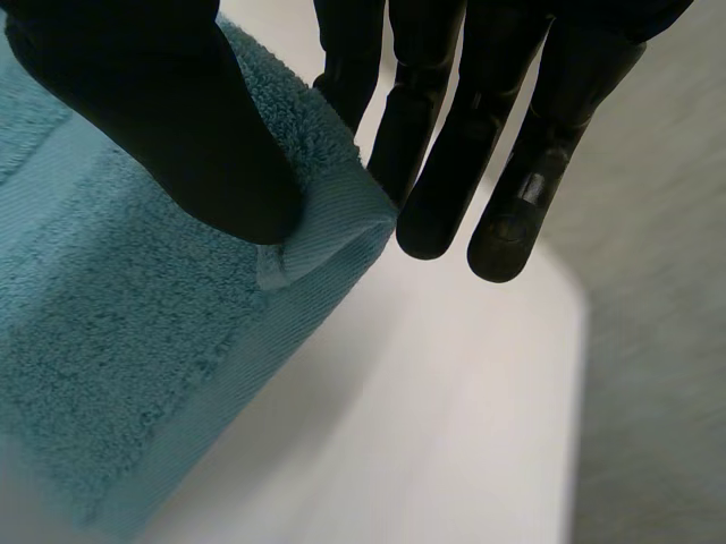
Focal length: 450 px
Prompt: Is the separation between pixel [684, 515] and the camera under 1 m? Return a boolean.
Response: True

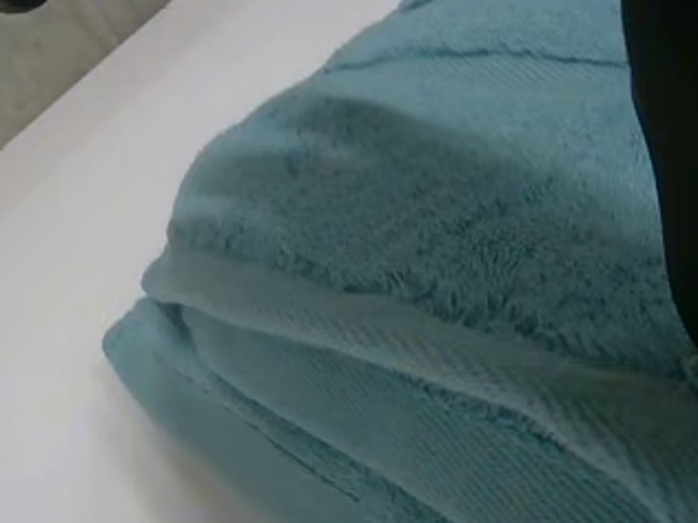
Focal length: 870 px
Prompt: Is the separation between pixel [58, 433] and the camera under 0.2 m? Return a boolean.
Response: False

